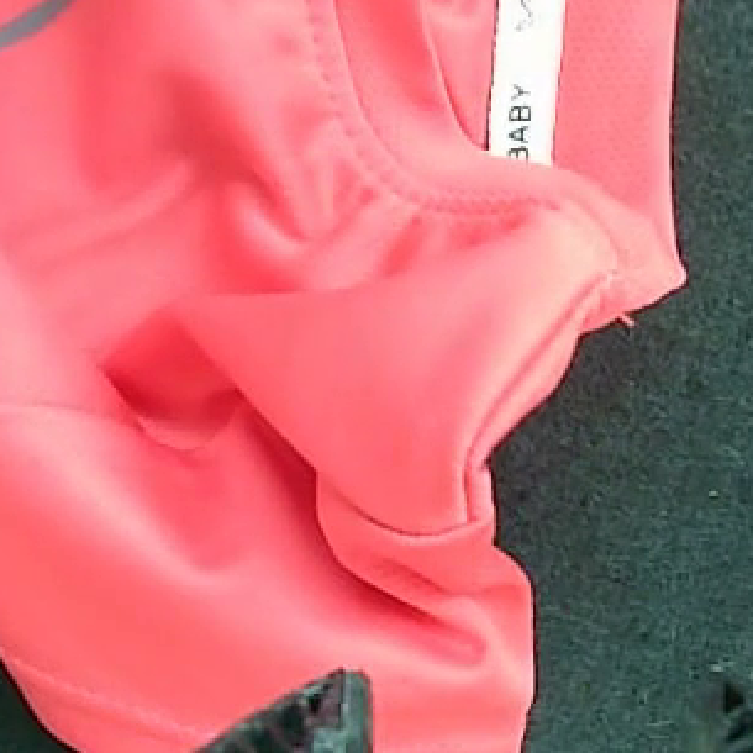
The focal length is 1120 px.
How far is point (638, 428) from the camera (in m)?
0.20
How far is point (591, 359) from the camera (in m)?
0.20
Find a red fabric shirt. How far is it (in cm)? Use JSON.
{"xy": [151, 260], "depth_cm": 18.3}
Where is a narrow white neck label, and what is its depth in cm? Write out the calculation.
Position in the image: (519, 82)
Edge pixels: (494, 52), (560, 58)
Size in the image = √((560 − 494)² + (58 − 52)²) = 66 px
Physical size ≈ 1.1 cm
Distance from the camera = focal length × physical size ÷ size in the image = 1120 × 1.1 ÷ 66 = 18.7 cm
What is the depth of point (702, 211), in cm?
19.4
